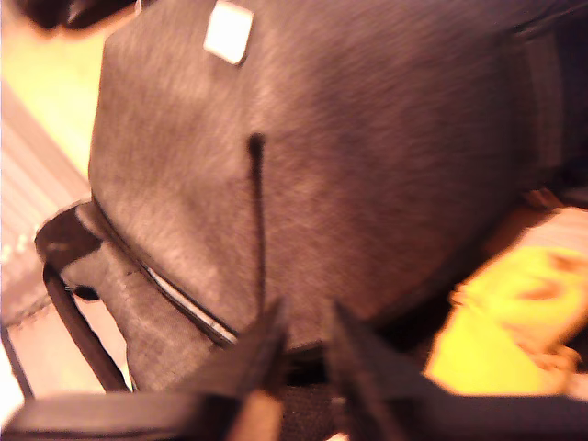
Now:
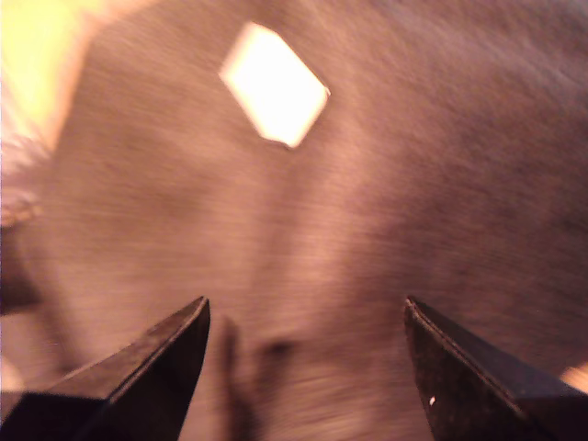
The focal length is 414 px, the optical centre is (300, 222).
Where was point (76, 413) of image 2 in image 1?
on the gripper
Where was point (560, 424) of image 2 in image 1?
on the gripper
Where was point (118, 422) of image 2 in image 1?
on the gripper
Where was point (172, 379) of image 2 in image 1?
on the gripper
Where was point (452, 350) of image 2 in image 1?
on the gripper
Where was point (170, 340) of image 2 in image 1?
on the gripper
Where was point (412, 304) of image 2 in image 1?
on the gripper
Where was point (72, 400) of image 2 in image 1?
on the gripper
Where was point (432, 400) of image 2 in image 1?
on the gripper
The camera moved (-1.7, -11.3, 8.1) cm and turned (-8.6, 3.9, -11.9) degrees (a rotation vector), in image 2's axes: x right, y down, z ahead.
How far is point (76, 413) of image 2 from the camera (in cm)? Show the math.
Same point in image 1: it moves with the camera, so can't triangulate
Depth by eye ≈ 6.8 cm
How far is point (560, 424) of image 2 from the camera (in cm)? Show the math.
Same point in image 1: it moves with the camera, so can't triangulate
Depth by eye ≈ 6.5 cm
